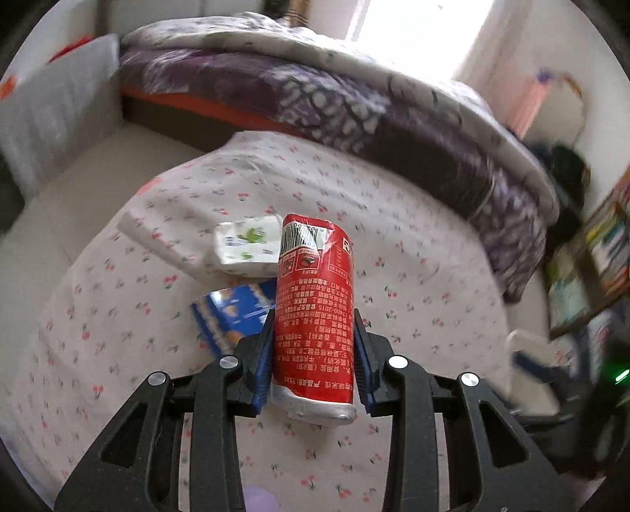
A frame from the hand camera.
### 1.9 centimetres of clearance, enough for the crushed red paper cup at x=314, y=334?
no

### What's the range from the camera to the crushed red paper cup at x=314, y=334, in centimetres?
About 8.8 centimetres.

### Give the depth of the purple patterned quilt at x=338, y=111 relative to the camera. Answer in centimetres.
Close to 44.2 centimetres.

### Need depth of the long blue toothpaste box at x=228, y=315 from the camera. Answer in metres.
The long blue toothpaste box at x=228, y=315 sits about 0.182 metres away.

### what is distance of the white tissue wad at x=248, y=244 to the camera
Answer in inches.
It's about 9.7 inches away.

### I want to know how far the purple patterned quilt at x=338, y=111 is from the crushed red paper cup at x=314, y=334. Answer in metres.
I get 0.490 metres.

